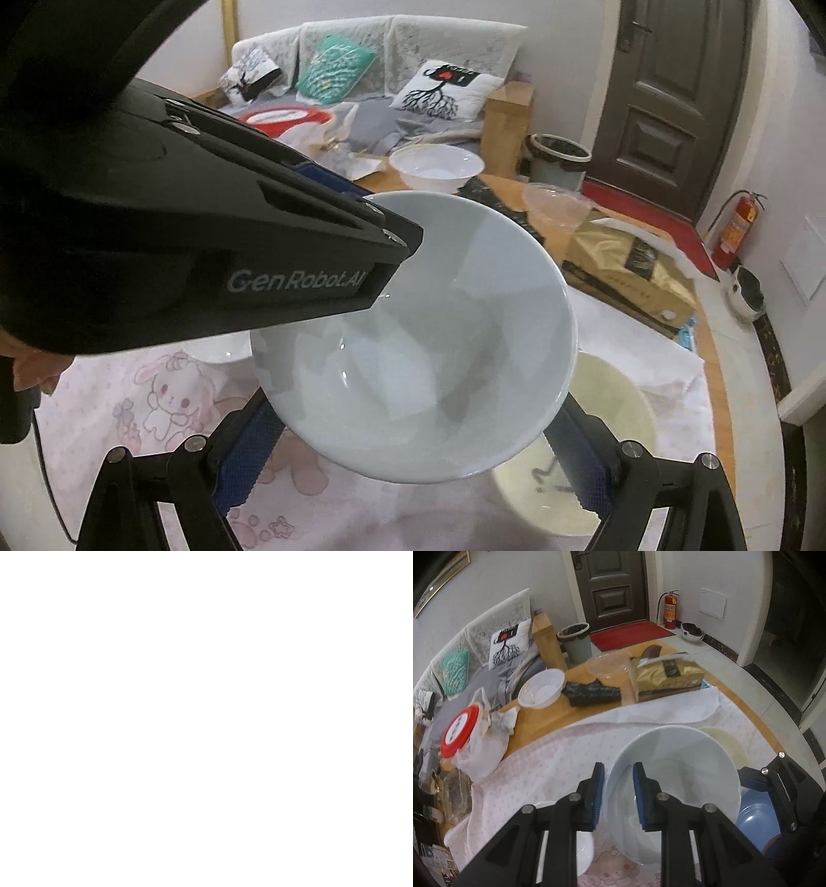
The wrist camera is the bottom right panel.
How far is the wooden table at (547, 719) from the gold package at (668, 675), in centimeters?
approx. 29.3 cm

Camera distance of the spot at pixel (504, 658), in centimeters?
approx. 86.2 cm

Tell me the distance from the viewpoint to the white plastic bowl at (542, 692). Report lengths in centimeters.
approx. 42.0 cm

